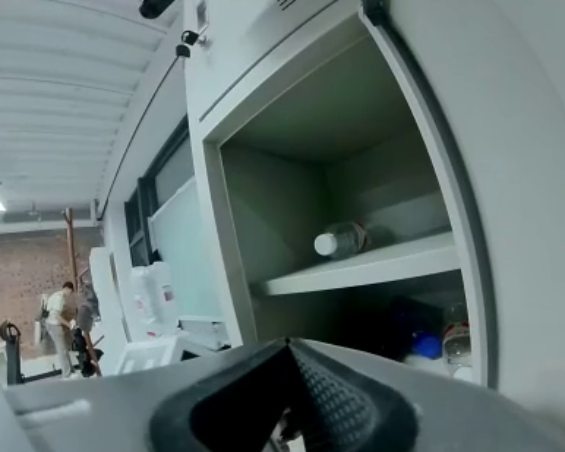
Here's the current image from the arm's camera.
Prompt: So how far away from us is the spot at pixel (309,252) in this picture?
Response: 43.6 centimetres.

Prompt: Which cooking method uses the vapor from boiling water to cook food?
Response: Steaming

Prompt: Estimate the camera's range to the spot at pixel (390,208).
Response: 49.6 centimetres or so.

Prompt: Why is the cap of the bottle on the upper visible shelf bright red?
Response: The cap of that bottle is white, not bright red.

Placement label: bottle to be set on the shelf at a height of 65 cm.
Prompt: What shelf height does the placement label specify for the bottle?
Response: 65 cm

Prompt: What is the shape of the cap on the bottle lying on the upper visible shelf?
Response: Round

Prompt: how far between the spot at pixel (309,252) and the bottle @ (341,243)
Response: Around 11.1 centimetres.

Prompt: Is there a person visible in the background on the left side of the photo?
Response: Yes, a person is visible in the background on the left.

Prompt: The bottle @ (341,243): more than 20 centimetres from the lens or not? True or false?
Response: true

